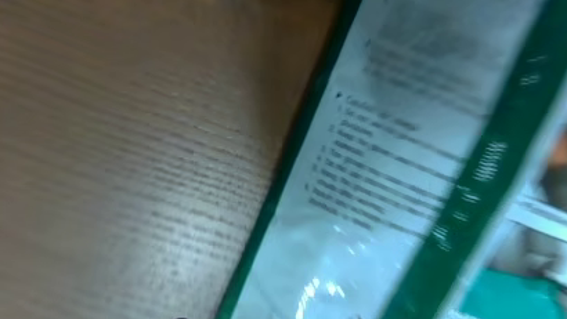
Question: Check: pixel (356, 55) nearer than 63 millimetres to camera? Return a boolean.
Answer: False

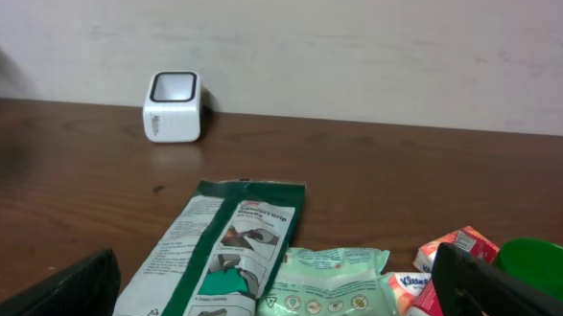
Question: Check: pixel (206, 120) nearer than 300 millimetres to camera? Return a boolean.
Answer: False

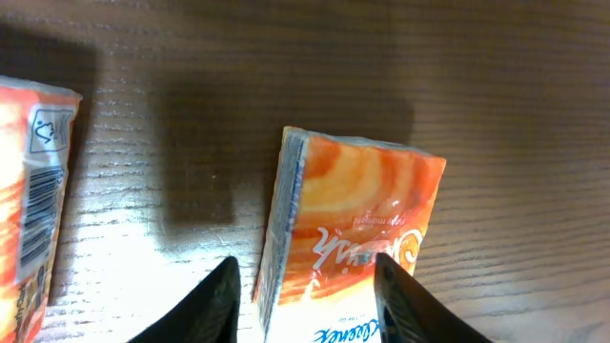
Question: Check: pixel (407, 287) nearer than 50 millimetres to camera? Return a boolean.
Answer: False

